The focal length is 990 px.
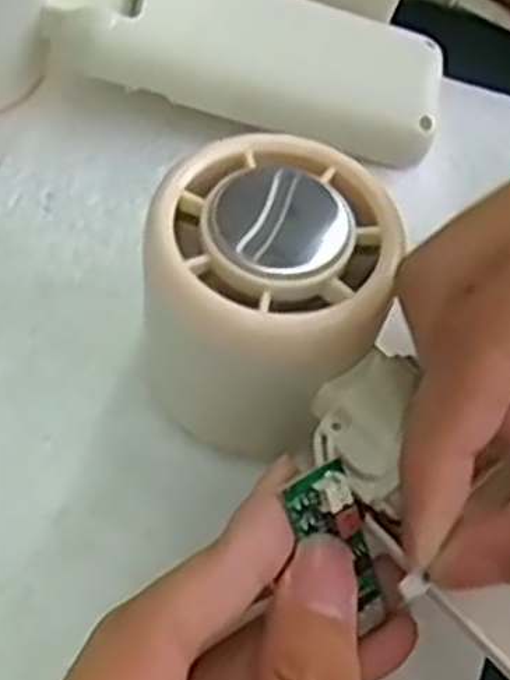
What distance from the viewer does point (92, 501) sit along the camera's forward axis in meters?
0.240

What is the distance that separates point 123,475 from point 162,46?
114 millimetres

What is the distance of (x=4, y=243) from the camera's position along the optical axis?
0.268m

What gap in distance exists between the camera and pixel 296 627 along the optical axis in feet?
0.604

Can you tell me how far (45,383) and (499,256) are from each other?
12.0cm

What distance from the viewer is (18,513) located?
0.237m

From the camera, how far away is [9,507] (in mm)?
237

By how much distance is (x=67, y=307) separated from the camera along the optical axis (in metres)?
0.261

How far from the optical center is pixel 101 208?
0.912 feet

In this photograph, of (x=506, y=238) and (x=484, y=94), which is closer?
(x=506, y=238)

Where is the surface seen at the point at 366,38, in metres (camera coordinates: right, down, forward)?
(0.032, -0.086, 0.291)

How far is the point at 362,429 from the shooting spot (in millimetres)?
213

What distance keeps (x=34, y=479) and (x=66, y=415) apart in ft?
0.061

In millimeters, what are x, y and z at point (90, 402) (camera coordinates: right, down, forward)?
(-42, 16, 251)

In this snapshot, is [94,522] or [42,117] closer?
[94,522]

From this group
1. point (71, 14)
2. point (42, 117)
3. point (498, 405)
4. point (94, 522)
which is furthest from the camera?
point (42, 117)

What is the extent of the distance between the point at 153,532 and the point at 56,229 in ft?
0.295

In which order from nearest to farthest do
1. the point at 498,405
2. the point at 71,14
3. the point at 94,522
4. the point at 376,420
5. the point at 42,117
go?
the point at 498,405, the point at 376,420, the point at 94,522, the point at 71,14, the point at 42,117

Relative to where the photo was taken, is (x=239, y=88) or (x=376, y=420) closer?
(x=376, y=420)

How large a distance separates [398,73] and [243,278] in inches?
4.52

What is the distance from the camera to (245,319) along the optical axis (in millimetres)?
202

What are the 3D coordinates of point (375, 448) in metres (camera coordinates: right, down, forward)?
(0.026, 0.023, 0.211)

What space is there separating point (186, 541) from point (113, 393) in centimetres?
4.3
